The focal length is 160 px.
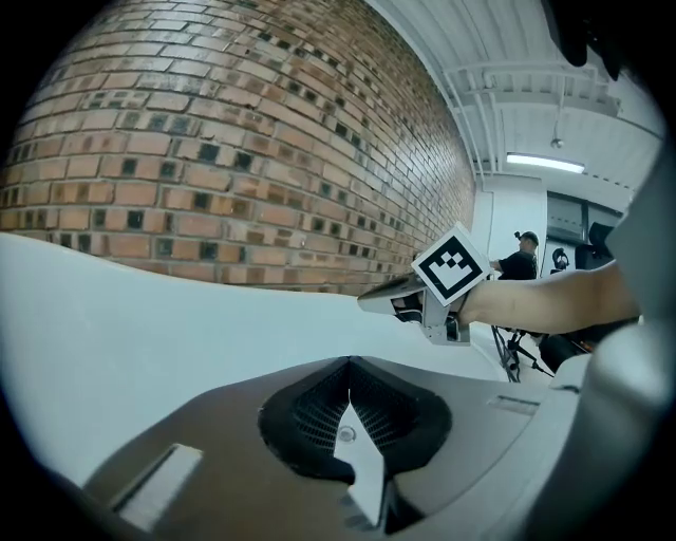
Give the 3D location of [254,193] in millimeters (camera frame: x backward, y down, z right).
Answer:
(-359, -199, -223)

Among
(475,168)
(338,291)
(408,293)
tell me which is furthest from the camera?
(475,168)

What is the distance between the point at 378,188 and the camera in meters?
0.638

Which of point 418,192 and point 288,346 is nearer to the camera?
point 288,346

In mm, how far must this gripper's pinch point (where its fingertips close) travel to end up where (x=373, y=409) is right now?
46

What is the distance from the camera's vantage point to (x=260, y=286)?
433mm

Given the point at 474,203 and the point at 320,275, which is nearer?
the point at 320,275

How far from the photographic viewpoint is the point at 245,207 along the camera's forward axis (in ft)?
1.167

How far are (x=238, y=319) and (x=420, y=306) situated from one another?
40.6 centimetres

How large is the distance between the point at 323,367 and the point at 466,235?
18.1cm

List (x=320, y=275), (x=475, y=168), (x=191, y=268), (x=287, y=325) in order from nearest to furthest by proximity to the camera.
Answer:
1. (x=191, y=268)
2. (x=287, y=325)
3. (x=320, y=275)
4. (x=475, y=168)

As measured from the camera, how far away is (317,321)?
50.7 cm

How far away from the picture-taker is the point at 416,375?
73 mm

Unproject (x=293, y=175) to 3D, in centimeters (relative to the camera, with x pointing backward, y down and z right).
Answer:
(-40.7, -27.2, -13.6)

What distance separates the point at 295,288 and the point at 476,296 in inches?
18.48

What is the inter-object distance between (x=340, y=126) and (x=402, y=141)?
433 millimetres

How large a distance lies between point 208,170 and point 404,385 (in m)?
0.493

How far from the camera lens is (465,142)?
154.0cm

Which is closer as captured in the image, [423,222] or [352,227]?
[352,227]

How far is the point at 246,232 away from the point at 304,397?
0.419 metres

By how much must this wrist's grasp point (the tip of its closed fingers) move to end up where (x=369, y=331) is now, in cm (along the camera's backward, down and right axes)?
(-47.1, 17.4, 10.0)

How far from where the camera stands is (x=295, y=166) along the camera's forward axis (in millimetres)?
402

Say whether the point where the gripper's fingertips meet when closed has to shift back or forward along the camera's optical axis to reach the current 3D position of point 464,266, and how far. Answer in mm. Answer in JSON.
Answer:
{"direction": "forward", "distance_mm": 35}

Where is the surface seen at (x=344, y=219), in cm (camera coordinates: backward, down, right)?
(-56.6, -19.0, 1.5)

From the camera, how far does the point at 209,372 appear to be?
0.998ft

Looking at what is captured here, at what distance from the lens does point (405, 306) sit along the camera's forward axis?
0.208 m

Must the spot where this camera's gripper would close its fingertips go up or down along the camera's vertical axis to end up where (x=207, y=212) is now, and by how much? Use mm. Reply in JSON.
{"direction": "up", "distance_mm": 192}
